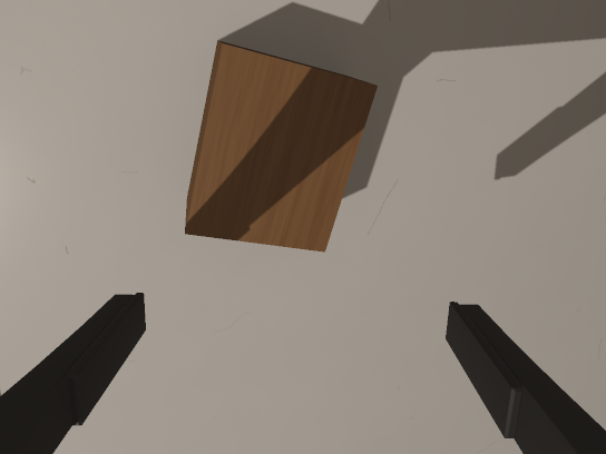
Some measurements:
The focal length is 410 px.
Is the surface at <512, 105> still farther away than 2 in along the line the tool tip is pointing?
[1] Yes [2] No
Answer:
[1] Yes
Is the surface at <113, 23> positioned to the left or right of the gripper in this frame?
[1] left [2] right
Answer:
[1] left
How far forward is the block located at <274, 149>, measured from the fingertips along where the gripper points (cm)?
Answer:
1.4 cm
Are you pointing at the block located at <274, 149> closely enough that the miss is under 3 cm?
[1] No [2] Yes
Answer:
[1] No
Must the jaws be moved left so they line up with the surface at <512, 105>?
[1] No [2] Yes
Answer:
[1] No
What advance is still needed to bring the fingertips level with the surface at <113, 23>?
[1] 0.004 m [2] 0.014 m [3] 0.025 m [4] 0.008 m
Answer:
[3] 0.025 m
